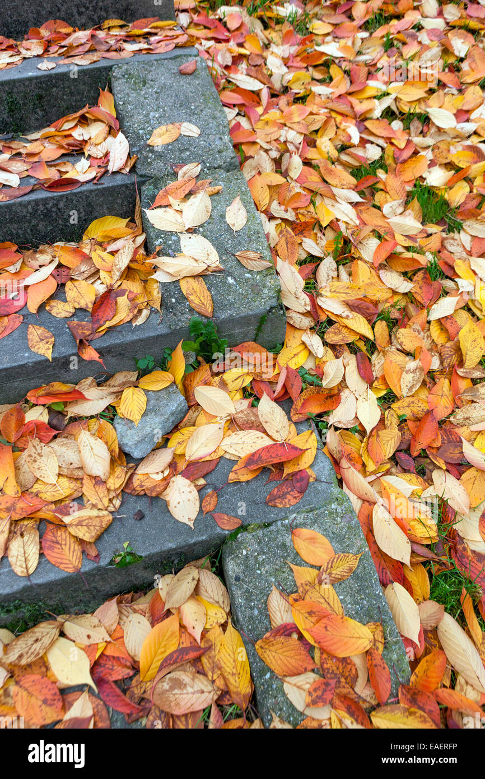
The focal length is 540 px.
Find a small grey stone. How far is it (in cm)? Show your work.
Position in the image: (151, 421)
Endpoints: (122, 449), (181, 394)
Size in the image = √((181 - 122)² + (449 - 394)²) = 81 px
True size ≈ 11.3 cm
Distance = focal length × true size / size in the image = 540 × 11.3 / 81 = 75.3 cm
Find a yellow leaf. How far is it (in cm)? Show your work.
Position in the image: (235, 667)
Endpoints: (229, 621), (243, 710)
Size in the image = √((243 - 229)² + (710 - 621)²) = 90 px
True size ≈ 11.1 cm
Distance = focal length × true size / size in the image = 540 × 11.1 / 90 = 66.6 cm
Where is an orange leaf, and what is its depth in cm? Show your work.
Position in the image: (341, 635)
Endpoints: (309, 629), (371, 642)
Size in the image = √((371 - 309)² + (642 - 629)²) = 63 px
True size ≈ 7.5 cm
Distance = focal length × true size / size in the image = 540 × 7.5 / 63 = 64.3 cm
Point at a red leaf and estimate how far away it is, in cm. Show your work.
Position in the image: (273, 455)
Endpoints: (245, 462), (305, 449)
Size in the image = √((305 - 245)² + (462 - 449)²) = 61 px
True size ≈ 8.3 cm
Distance = focal length × true size / size in the image = 540 × 8.3 / 61 = 73.5 cm
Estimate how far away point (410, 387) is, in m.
0.835
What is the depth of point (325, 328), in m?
0.889
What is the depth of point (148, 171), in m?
0.891
